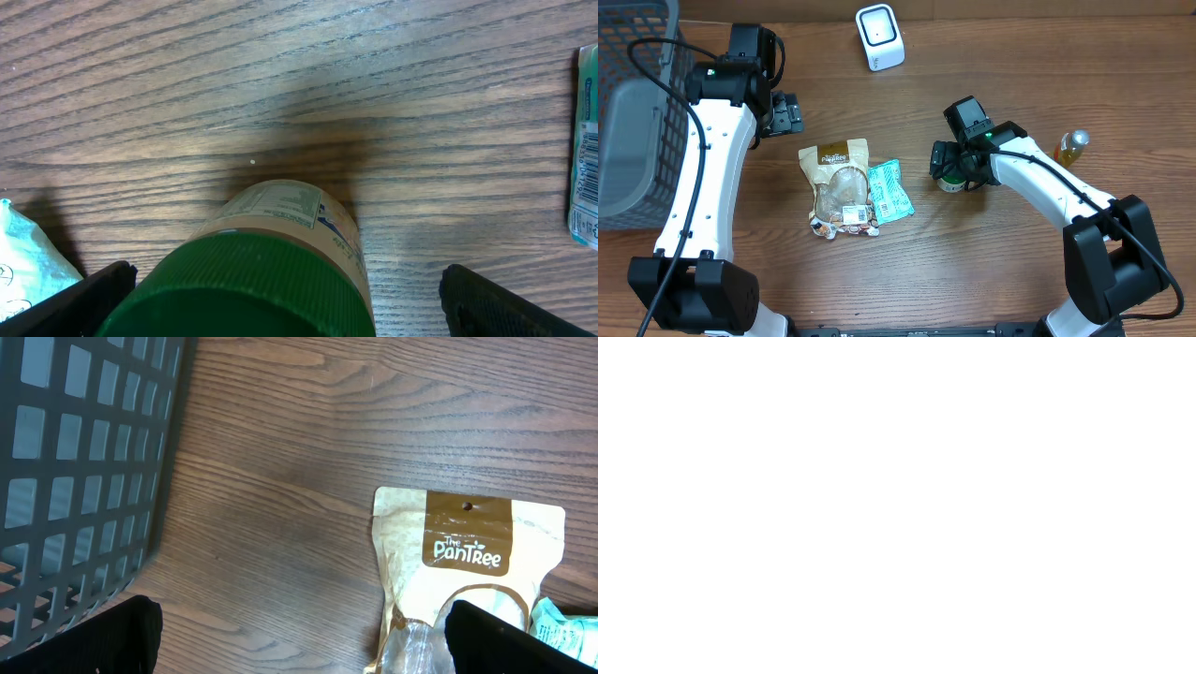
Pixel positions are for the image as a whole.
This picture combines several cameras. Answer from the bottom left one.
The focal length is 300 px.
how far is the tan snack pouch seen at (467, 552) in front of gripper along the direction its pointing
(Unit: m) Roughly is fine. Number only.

0.13

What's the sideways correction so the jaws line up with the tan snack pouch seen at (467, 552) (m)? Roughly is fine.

0.14 right

